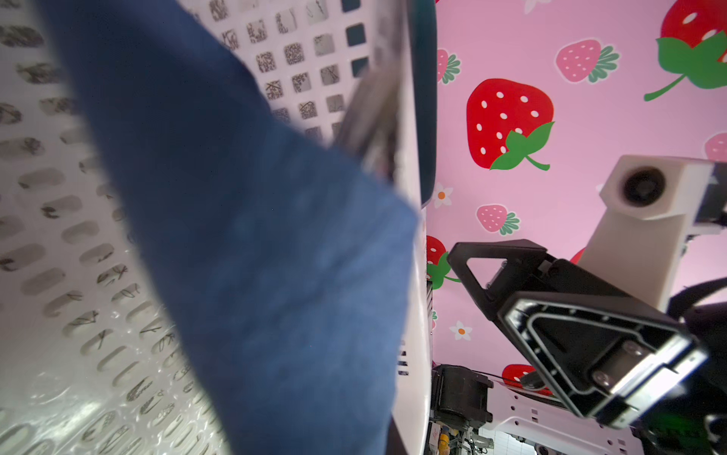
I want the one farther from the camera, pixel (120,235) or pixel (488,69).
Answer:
pixel (488,69)
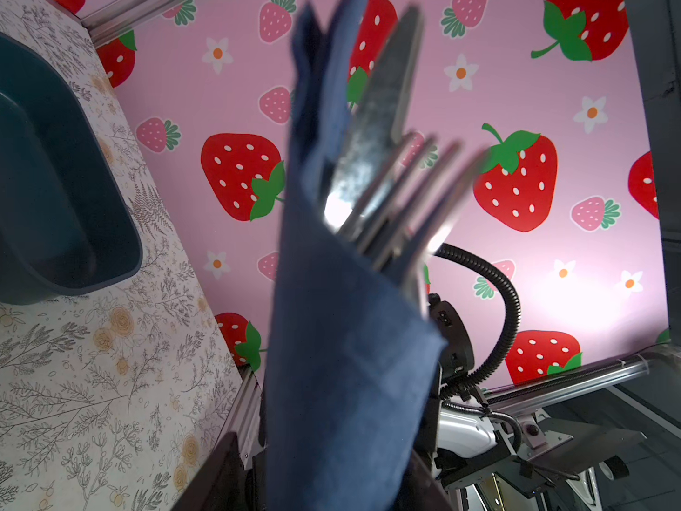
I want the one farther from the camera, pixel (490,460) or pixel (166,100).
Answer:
pixel (166,100)
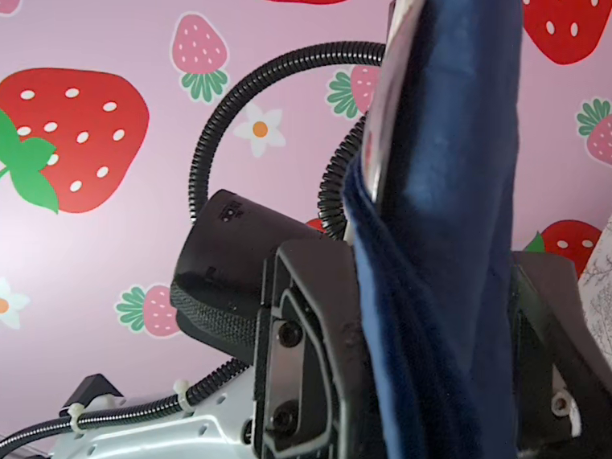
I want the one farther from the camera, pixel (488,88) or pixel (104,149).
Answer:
pixel (104,149)
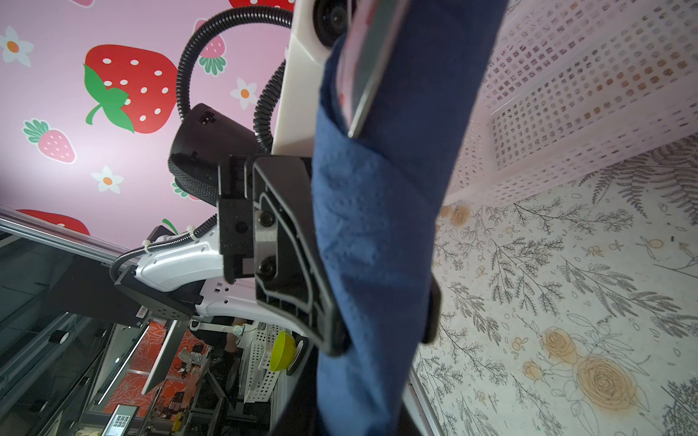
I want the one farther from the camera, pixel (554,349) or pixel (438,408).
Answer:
pixel (438,408)
